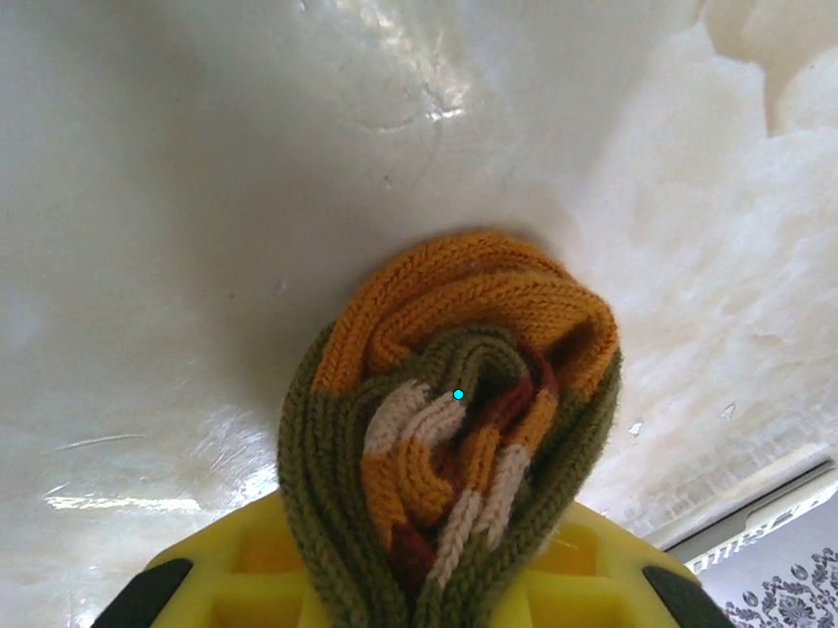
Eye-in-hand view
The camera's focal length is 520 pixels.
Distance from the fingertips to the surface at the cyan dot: 3.4 cm.
